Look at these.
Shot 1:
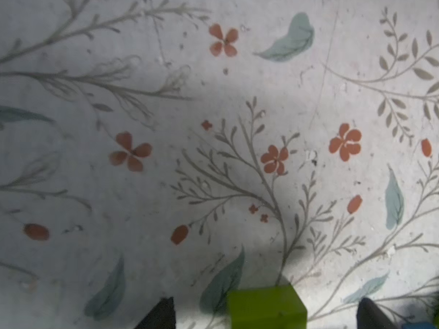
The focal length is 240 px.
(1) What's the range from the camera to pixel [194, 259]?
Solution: 107 mm
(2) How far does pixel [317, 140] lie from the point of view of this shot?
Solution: 106 mm
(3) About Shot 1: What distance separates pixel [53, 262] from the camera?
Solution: 103 mm
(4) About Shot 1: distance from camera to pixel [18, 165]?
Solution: 99 mm
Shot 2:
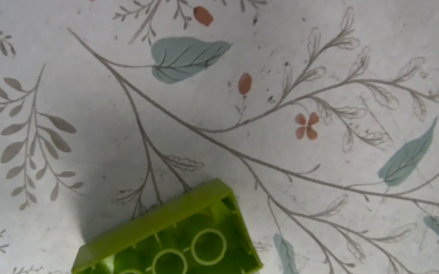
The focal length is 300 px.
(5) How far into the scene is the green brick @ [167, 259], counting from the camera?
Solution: 113 mm
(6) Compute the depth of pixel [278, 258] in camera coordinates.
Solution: 145 mm
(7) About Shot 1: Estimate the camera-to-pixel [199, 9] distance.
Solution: 98 mm
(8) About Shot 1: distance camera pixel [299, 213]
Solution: 109 mm
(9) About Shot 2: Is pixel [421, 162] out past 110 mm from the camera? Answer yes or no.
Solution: yes
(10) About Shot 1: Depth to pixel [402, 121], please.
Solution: 108 mm
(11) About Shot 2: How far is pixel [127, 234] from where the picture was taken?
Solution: 110 mm
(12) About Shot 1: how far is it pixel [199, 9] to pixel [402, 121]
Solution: 105 mm
